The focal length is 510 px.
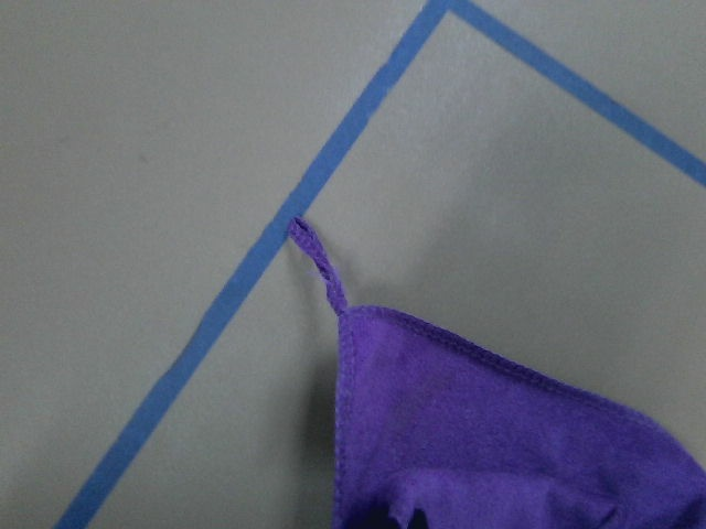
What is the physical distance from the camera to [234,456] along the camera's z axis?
0.658ft

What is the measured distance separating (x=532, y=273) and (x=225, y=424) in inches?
5.62

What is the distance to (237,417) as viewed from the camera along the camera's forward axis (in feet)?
0.664

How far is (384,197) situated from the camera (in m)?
0.220

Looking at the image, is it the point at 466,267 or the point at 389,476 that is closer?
the point at 389,476

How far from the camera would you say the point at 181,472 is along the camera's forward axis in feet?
0.649

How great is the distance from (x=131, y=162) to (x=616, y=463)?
0.772 ft

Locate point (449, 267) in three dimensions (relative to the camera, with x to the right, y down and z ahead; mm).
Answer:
(41, 2, 219)

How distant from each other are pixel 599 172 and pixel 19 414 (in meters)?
0.262

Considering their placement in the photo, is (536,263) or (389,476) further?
(536,263)

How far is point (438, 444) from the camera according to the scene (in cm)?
20.4

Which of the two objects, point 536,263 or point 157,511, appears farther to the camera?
point 536,263

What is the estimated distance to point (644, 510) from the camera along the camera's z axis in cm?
20.7

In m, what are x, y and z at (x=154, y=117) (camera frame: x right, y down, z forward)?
(-0.084, -0.061, 0.214)

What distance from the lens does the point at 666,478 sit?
8.26 inches

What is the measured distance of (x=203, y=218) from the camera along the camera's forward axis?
0.691ft

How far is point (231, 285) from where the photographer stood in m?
0.208

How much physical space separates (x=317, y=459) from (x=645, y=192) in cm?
18.7

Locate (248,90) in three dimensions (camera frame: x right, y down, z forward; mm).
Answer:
(-45, -74, 219)

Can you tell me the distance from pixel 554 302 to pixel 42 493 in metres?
0.218

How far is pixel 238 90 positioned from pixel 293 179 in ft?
0.148
